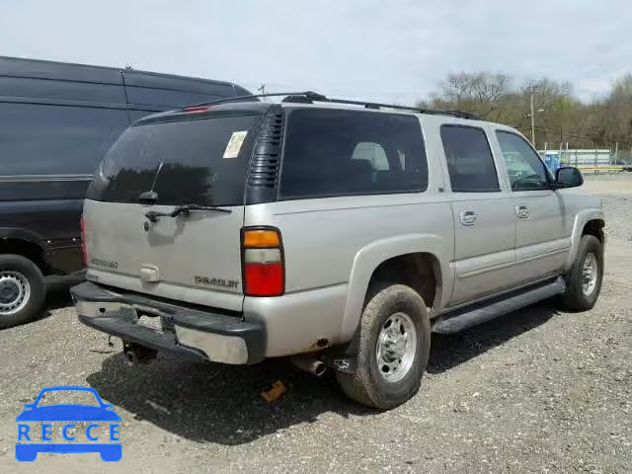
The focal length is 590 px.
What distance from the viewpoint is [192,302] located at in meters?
3.37

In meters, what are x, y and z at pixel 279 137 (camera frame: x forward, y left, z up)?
(3.31, 0.20, 0.56)

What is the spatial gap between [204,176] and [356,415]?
71.9 inches

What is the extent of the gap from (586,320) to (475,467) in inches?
134

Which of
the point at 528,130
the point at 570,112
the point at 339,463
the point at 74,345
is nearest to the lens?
the point at 339,463

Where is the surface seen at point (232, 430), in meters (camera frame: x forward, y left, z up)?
(3.67, 0.52, -1.20)

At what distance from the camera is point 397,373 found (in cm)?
397

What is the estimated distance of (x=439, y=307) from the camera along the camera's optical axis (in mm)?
4262

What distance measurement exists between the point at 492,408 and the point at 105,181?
119 inches

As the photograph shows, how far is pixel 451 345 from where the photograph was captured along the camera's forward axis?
526cm

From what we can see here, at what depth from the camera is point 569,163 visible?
5684cm

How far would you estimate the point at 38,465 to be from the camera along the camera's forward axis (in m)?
3.29

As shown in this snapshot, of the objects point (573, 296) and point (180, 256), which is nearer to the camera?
point (180, 256)

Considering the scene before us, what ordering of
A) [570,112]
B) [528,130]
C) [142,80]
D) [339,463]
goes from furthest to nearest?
[570,112]
[528,130]
[142,80]
[339,463]

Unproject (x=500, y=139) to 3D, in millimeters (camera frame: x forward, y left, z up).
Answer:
(5188, -1617, 854)

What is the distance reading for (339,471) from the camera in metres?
3.17

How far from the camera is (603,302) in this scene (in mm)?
6727

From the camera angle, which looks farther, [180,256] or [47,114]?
[47,114]

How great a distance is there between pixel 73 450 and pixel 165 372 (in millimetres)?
1186

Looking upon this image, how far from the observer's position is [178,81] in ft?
24.3

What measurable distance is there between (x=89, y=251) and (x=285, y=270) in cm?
172

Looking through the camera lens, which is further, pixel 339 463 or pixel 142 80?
pixel 142 80

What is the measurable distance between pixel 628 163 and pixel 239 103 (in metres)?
69.6
